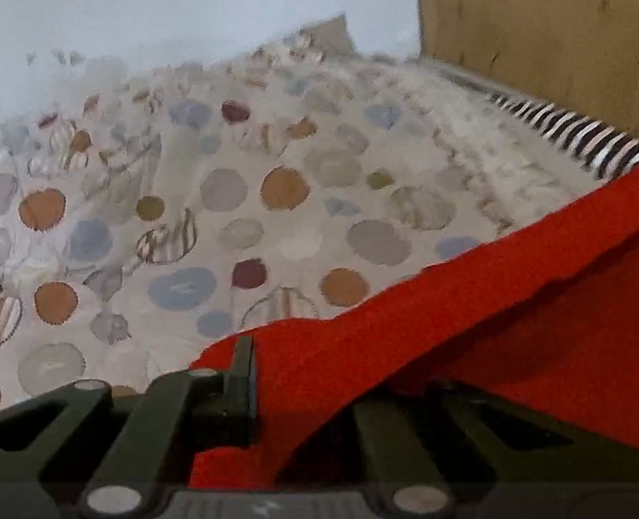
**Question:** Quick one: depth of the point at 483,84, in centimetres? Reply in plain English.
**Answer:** The distance from the camera to the point at 483,84 is 130.7 centimetres.

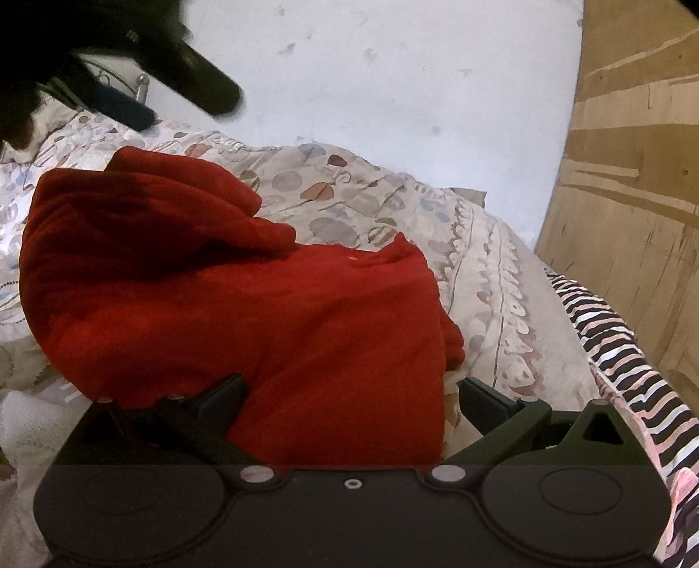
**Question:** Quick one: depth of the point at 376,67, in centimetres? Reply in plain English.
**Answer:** The distance from the camera to the point at 376,67 is 117.7 centimetres.

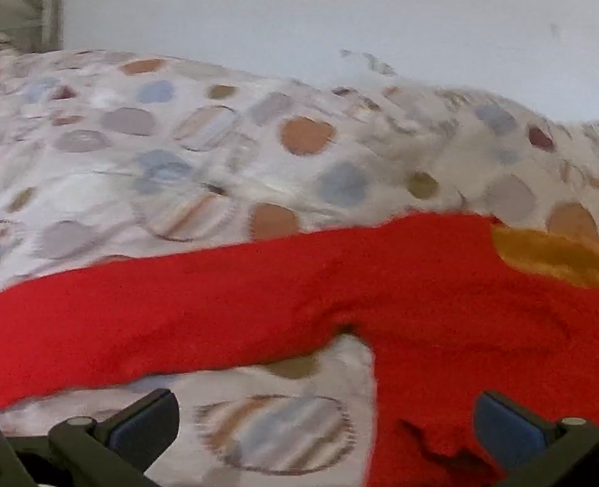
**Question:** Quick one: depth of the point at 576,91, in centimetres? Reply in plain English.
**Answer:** The distance from the camera to the point at 576,91 is 112.2 centimetres.

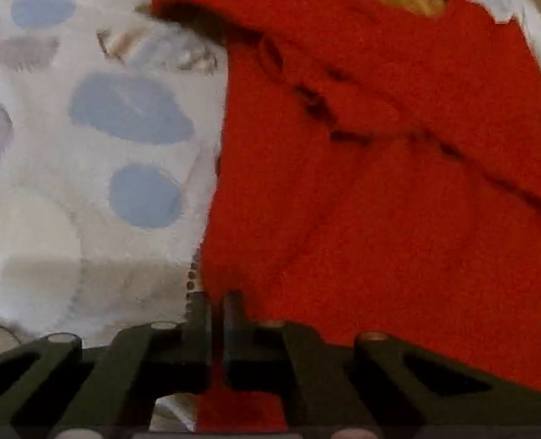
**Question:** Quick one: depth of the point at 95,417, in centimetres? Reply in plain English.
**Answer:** The distance from the camera to the point at 95,417 is 6.5 centimetres.

